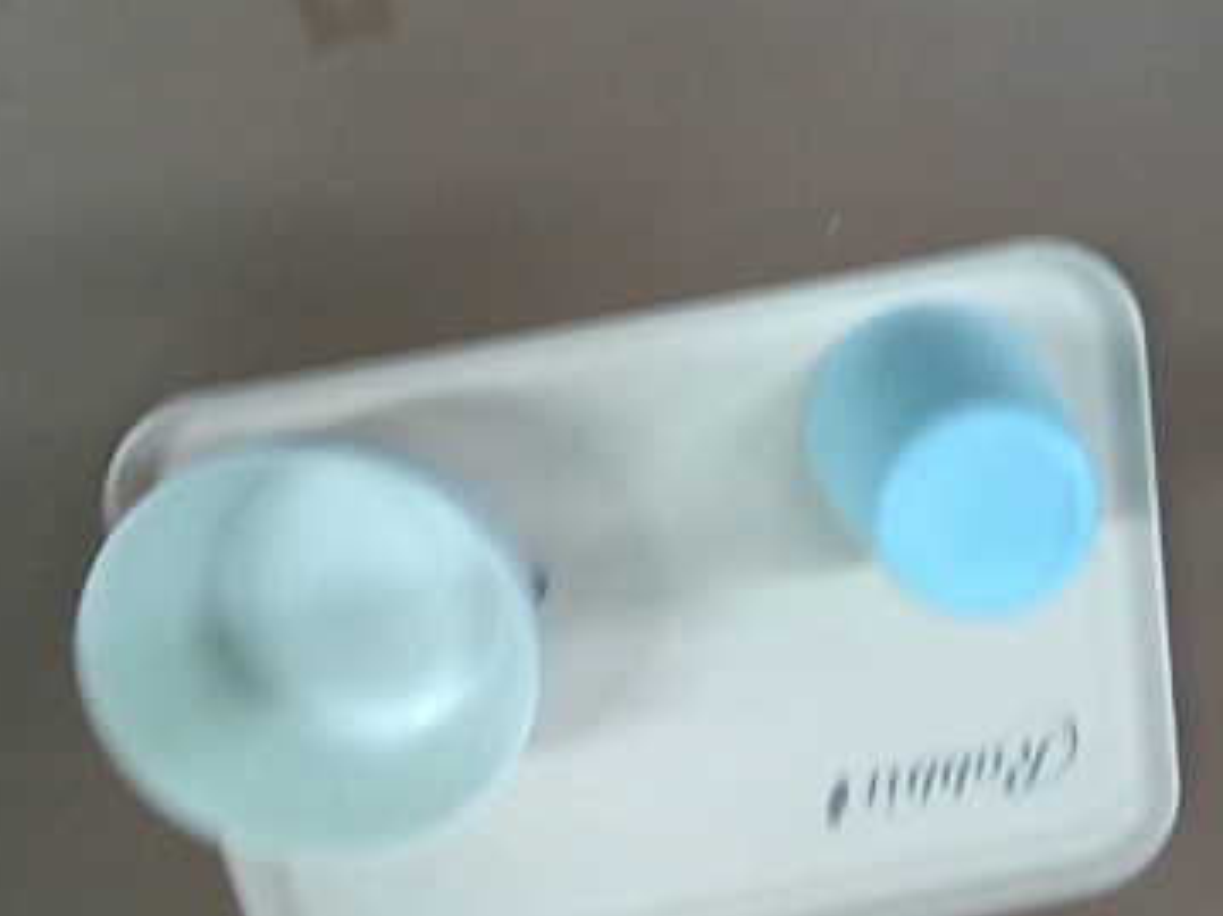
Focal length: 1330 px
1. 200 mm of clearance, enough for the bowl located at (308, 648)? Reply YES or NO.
YES
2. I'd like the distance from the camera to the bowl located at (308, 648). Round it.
roughly 39 cm
